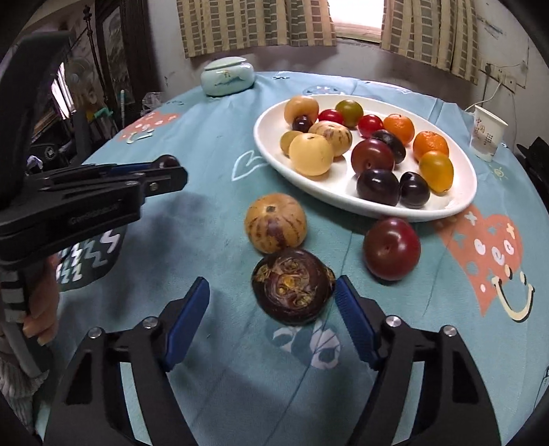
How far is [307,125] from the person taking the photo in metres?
0.212

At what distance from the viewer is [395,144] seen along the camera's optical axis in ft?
0.550

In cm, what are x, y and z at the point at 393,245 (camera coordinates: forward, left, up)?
(10.9, -6.9, -1.3)

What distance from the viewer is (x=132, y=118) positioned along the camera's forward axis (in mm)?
1214

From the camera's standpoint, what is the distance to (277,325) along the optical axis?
0.117m

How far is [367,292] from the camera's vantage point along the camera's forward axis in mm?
123

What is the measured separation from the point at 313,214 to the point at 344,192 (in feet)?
0.114

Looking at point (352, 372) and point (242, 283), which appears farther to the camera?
point (242, 283)

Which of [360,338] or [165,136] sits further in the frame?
[165,136]

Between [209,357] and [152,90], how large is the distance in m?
1.722

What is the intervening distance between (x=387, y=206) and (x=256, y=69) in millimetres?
1197

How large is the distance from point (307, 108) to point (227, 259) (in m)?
0.189

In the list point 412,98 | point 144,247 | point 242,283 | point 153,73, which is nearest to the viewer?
point 242,283

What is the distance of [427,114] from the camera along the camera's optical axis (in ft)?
1.051

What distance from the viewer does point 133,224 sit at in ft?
0.586

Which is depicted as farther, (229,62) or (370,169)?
(229,62)

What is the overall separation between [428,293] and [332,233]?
86 mm

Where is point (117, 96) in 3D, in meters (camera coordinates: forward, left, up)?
(1.138, 1.270, 1.026)

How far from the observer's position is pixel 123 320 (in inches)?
4.60

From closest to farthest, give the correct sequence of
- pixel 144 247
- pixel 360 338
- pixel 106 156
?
pixel 360 338
pixel 144 247
pixel 106 156

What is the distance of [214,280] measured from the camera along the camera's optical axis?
0.139 metres

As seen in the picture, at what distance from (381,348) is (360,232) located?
10.4cm

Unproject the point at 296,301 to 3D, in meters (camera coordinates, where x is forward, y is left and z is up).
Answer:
(0.103, -0.011, -0.040)
